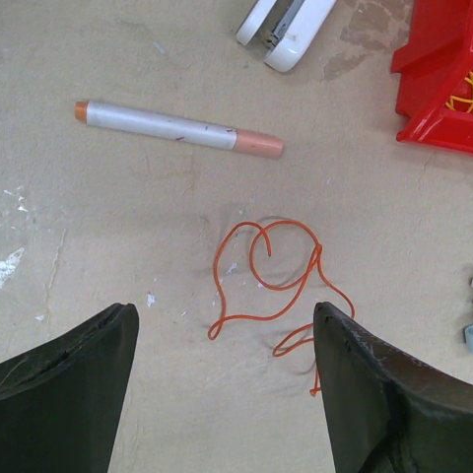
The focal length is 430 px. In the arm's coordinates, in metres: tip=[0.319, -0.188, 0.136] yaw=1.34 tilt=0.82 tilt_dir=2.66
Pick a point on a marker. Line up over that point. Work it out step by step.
Marker: pixel (99, 113)
Spot straight below the gripper: (182, 271)
Offset right in the picture ≈ -0.048 m
Offset up in the picture ≈ 0.091 m
Picture right, in the arm's axes = (cos(yaw), sin(yaw)) = (cos(1.34), sin(1.34)) = (0.229, 0.973)
Picture up, in the arm's axes = (-sin(yaw), cos(yaw)) = (-0.973, 0.229)
Move = offset right × picture right + offset up × picture up = -0.048 × (0.229, 0.973) + 0.091 × (-0.973, 0.229) = (-0.100, -0.026) m
Goal = tip + move = (0.319, -0.188) + (-0.100, -0.026) = (0.219, -0.214) m
Distance to move = √((-0.100)² + (-0.026)²) = 0.103 m
Lined up already (within 0.02 m)? 0.103 ≥ 0.02, so no
